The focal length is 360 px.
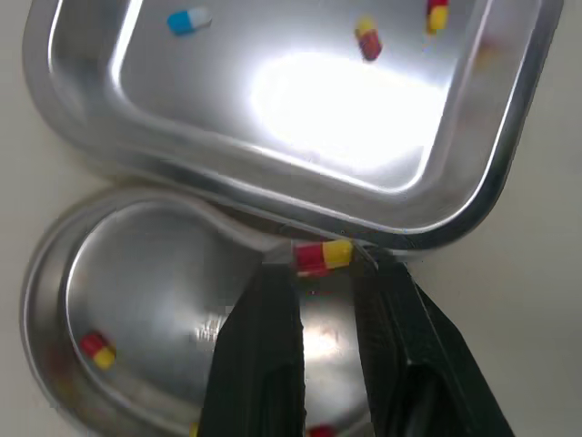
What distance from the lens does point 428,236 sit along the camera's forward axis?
5.62 inches

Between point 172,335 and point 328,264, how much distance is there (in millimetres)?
99

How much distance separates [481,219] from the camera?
0.144 meters

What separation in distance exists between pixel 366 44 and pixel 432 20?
0.035m

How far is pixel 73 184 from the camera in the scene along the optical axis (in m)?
0.176

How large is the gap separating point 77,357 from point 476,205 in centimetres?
18.1

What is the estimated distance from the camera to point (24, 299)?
0.147m

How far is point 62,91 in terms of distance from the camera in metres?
0.148

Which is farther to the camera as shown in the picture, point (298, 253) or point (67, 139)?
point (67, 139)

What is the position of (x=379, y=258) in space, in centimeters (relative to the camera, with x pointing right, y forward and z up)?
(1.9, 8.3, -0.9)

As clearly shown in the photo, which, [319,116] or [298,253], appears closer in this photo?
[298,253]

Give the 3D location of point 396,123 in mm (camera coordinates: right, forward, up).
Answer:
(49, 176, 47)

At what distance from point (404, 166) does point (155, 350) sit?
0.144 metres

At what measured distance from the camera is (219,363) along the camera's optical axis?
0.062m

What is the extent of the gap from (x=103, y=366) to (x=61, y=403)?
0.063 ft

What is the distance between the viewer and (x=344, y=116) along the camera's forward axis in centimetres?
17.5

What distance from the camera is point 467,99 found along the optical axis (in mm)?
175

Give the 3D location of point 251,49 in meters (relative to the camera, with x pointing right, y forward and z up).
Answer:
(-0.022, 0.173, 0.082)

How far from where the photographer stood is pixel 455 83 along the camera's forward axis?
17.7 centimetres

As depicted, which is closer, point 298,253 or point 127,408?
point 298,253

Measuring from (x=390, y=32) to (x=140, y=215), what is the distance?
146mm
